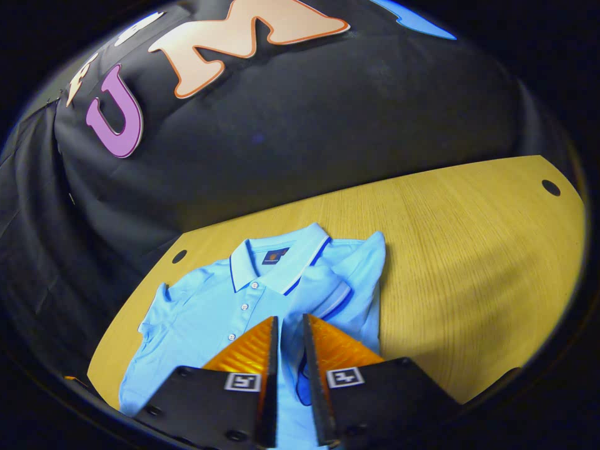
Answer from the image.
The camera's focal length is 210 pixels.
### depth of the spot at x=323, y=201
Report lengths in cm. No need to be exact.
roughly 39cm

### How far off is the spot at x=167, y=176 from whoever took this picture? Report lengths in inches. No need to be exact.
roughly 16in

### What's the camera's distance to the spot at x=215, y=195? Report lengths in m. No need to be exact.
roughly 0.44m

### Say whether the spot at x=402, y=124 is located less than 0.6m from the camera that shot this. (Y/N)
Y

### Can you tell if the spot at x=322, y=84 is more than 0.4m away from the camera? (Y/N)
N

